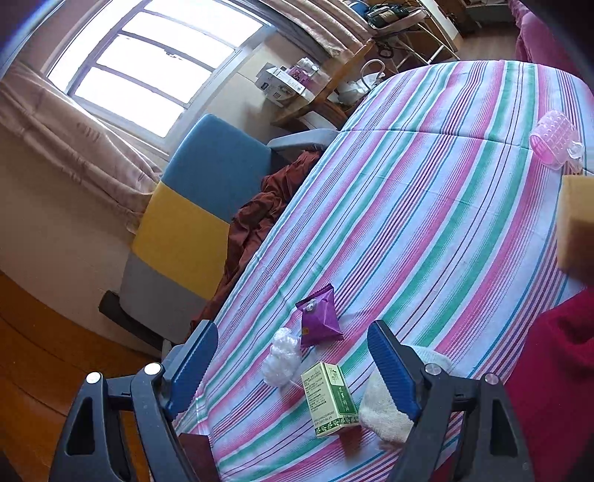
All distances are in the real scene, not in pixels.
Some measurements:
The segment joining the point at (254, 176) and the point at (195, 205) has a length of 28.6 cm.
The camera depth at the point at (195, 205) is 90.7 cm.
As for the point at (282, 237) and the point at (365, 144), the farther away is the point at (282, 237).
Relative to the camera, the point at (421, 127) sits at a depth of 25.5 cm.
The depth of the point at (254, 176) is 91.5 cm.
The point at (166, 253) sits 94.6 cm from the camera.
